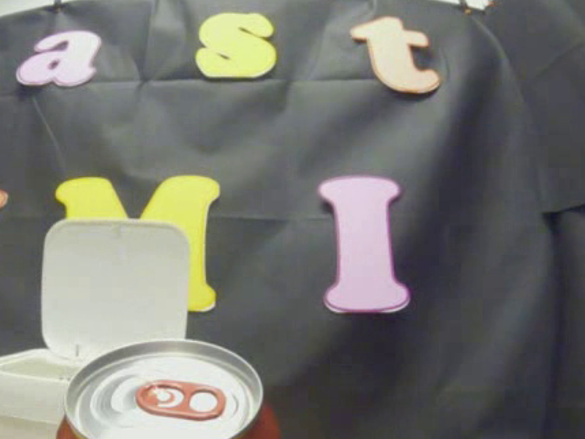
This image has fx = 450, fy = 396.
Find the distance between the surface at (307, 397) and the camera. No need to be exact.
0.77 meters
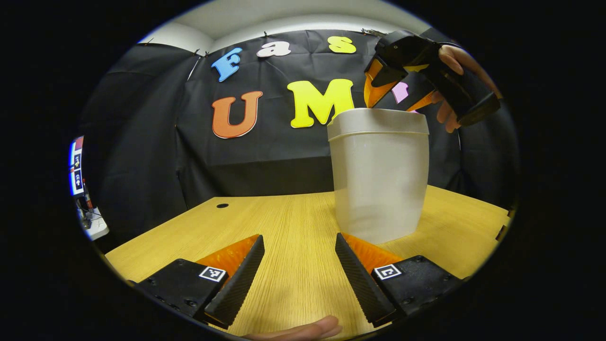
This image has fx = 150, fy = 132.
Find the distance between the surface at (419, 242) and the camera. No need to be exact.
0.21 meters
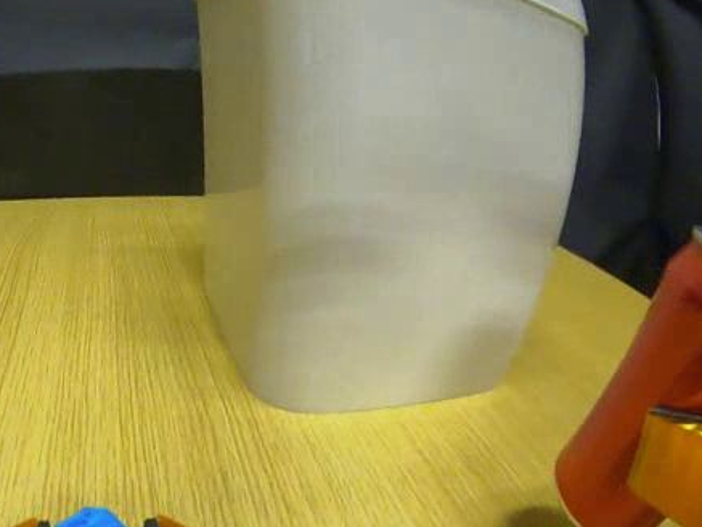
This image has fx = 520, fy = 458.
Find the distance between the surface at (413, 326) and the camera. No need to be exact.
0.26 meters
